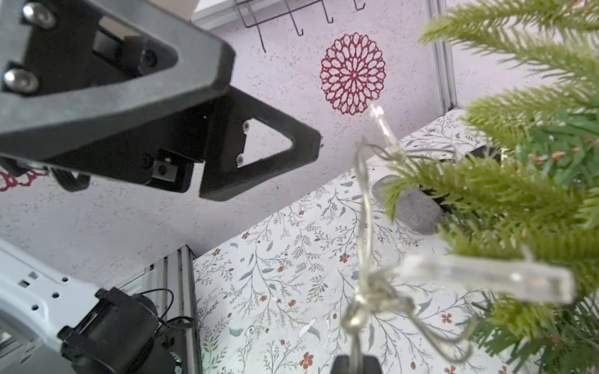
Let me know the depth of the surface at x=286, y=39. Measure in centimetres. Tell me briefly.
Estimated at 69.4 cm.

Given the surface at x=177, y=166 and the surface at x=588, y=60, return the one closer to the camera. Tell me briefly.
Going with the surface at x=588, y=60.

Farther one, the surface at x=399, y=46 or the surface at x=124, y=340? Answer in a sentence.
The surface at x=399, y=46 is further away.

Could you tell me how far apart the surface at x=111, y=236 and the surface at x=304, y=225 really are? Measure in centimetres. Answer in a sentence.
They're about 39.1 cm apart.

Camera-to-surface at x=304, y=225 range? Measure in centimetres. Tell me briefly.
Roughly 66.4 cm from the viewpoint.

